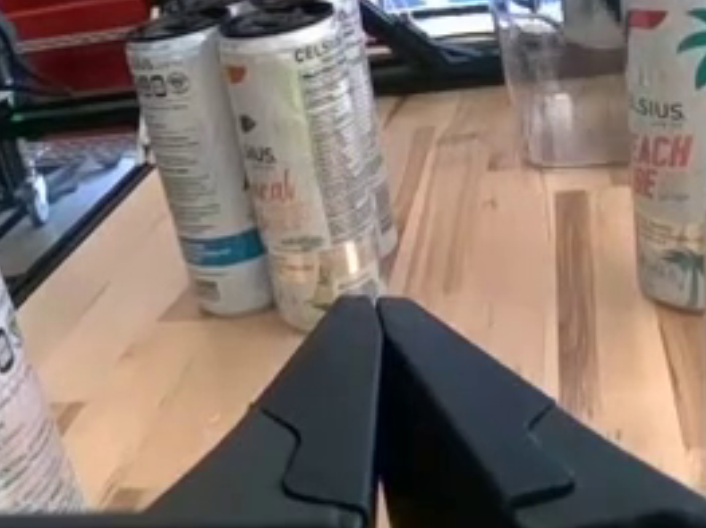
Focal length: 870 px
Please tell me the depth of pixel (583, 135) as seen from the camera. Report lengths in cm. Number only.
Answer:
55.9
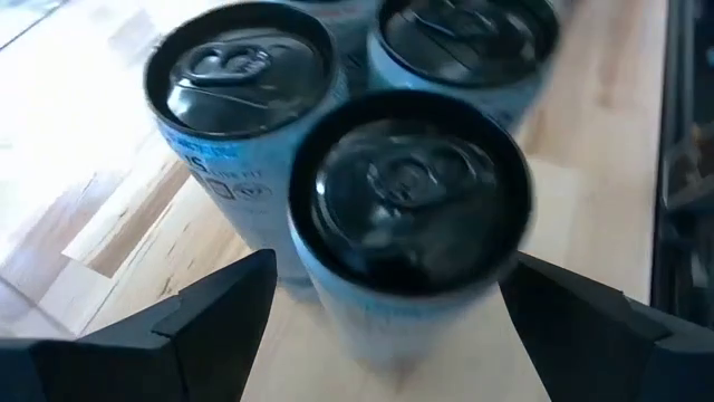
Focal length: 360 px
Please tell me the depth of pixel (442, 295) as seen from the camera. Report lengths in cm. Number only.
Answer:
7.9
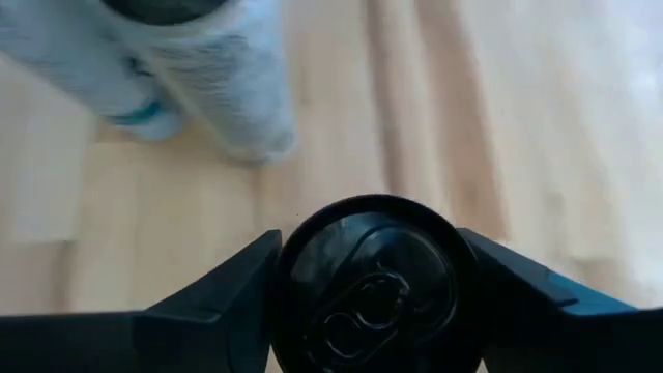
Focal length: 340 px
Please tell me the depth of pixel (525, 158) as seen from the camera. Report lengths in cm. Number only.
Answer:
26.3
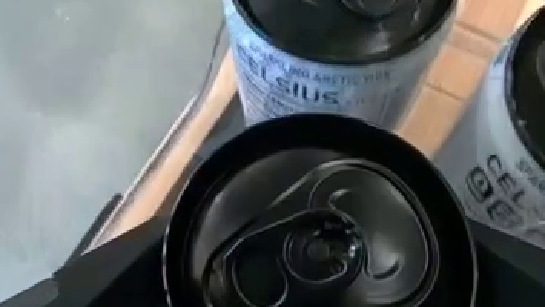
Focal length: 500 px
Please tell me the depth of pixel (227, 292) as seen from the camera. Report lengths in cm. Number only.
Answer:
8.8
